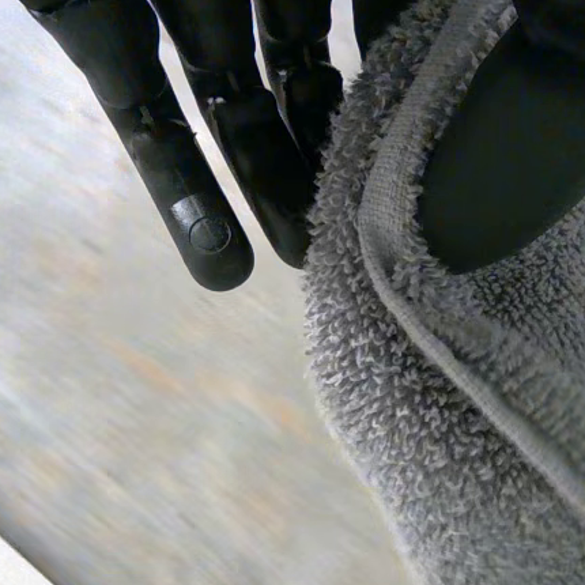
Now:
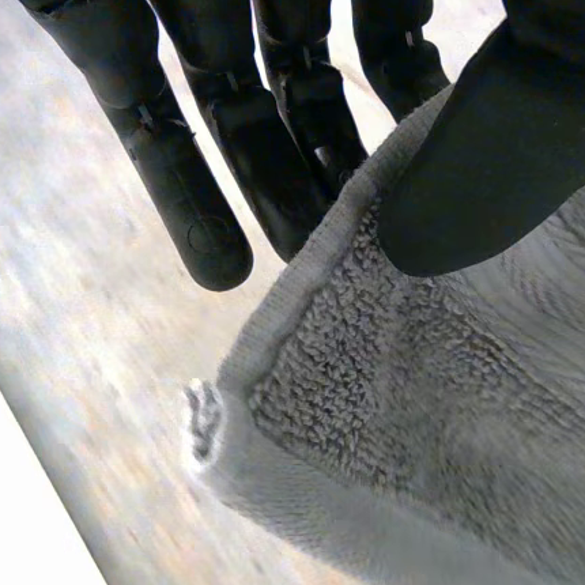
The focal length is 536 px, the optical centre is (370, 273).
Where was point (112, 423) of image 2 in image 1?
[16, 435]
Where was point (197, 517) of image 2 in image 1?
[122, 496]
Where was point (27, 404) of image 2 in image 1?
out of view
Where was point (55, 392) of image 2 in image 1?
out of view
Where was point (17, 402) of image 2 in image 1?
out of view
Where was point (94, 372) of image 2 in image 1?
out of view
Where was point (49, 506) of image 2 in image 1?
out of view
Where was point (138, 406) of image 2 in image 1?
[38, 412]
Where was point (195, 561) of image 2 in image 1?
[129, 535]
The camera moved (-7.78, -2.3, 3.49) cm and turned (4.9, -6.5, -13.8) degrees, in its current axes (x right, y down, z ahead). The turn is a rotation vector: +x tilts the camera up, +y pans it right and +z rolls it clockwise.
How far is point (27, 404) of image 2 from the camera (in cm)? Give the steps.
Same point in image 1: out of view, so can't triangulate
Depth by eye ≈ 57.8 cm
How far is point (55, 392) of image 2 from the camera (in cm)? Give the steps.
Same point in image 1: out of view, so can't triangulate
Depth by eye ≈ 57.9 cm
